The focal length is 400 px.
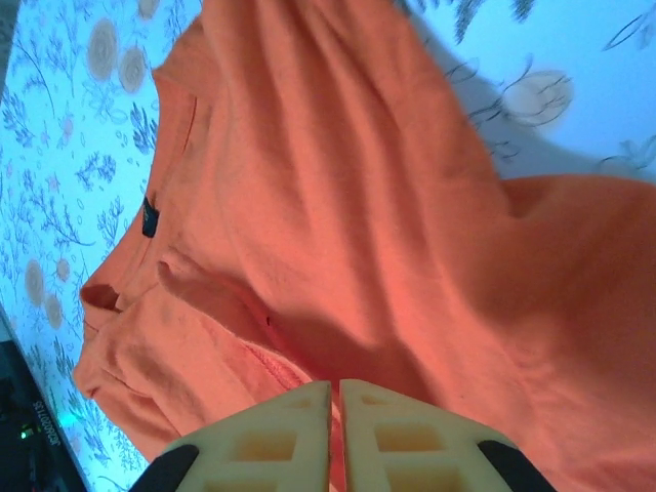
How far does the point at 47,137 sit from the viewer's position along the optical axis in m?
0.31

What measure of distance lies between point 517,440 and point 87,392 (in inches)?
9.92

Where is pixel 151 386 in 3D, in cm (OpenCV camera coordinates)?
(-10.1, 7.9, 22.2)

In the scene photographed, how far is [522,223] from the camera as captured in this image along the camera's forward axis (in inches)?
4.43

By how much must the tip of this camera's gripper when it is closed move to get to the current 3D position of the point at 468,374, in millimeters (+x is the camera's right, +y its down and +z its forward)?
(41, 4, 29)

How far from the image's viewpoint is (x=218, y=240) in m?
0.19

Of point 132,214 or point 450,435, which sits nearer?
point 450,435

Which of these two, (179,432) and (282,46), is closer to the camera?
(282,46)

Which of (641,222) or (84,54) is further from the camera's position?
(84,54)

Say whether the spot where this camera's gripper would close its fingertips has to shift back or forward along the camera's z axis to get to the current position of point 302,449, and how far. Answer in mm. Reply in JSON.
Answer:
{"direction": "back", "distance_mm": 31}

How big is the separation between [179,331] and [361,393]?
0.16m

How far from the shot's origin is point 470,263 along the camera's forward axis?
11.9cm

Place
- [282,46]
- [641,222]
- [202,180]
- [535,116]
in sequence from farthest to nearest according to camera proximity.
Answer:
[202,180]
[282,46]
[535,116]
[641,222]

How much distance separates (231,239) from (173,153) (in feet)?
0.25

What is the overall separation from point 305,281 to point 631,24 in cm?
12.7

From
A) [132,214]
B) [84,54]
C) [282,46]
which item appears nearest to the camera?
[282,46]

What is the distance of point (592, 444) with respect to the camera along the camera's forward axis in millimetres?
103

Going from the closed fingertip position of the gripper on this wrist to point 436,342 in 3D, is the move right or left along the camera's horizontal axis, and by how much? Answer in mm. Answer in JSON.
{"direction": "right", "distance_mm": 34}

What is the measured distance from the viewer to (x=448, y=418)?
0.07 metres

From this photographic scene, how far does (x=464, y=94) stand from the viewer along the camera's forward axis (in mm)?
134

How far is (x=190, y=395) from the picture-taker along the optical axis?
0.692ft

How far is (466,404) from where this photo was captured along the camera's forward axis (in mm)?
124

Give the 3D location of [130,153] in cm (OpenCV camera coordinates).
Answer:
(-12.4, -5.7, 24.6)

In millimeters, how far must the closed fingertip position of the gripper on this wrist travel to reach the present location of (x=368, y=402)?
16

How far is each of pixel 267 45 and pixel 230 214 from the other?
0.07 meters

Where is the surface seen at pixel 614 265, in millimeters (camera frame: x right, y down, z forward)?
(73, 5, 103)

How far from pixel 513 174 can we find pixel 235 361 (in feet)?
0.47
